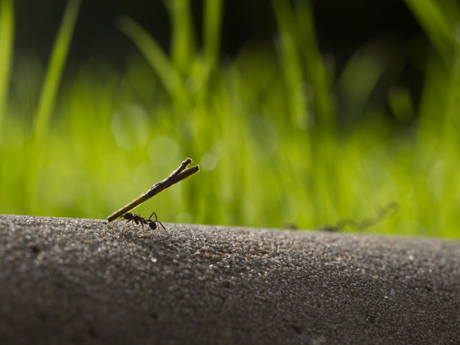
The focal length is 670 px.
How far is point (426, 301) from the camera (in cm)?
10.0
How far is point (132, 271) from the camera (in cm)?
8.6
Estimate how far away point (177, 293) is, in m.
0.085
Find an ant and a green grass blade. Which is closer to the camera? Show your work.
Ant: at (141, 220), depth ≈ 10.8 cm
Green grass blade: at (152, 54), depth ≈ 18.5 cm
Comparison: 10.8 < 18.5
Closer: ant
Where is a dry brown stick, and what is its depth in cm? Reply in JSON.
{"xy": [157, 188], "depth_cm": 10.0}
